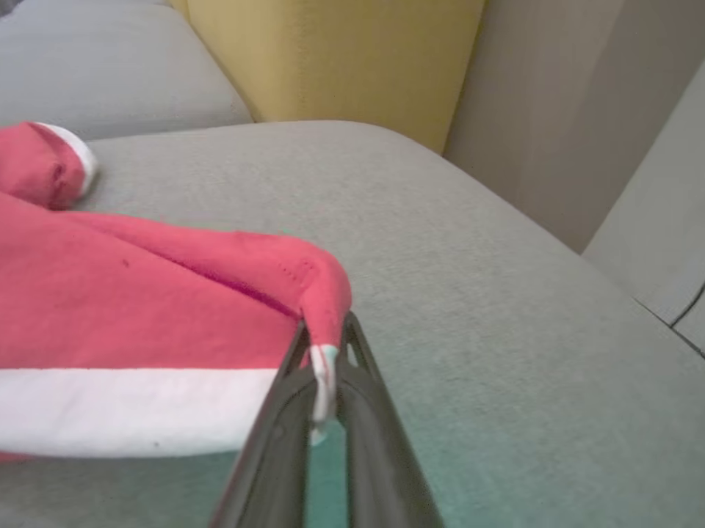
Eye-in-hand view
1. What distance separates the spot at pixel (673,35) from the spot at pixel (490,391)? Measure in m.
Approximately 0.588 meters
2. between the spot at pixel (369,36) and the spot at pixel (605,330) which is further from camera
The spot at pixel (369,36)
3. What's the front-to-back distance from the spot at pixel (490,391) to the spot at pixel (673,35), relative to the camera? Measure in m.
Approximately 0.322 meters
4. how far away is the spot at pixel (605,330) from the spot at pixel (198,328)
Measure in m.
Approximately 0.220 meters
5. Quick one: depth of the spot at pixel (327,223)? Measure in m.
Approximately 0.247 meters
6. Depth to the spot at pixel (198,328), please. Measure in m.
Approximately 0.122 meters
